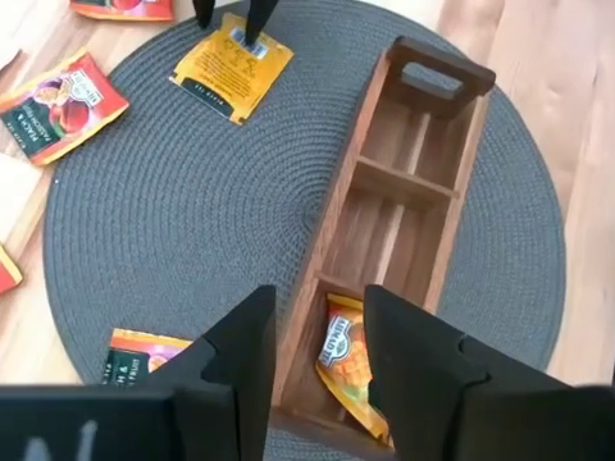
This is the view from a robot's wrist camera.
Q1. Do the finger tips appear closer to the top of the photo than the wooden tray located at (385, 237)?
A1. No.

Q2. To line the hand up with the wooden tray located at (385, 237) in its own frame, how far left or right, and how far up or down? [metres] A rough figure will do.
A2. Right: 0.06 metres / down: 0.05 metres.

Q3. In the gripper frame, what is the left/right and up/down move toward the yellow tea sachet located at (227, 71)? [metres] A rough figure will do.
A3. Left: 0.05 metres / up: 0.06 metres.

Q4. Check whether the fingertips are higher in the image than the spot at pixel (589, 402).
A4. Yes.

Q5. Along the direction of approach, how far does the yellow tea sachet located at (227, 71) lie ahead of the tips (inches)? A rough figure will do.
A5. Around 9 inches.

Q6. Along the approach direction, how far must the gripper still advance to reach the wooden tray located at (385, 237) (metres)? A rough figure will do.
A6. Around 0.17 metres.

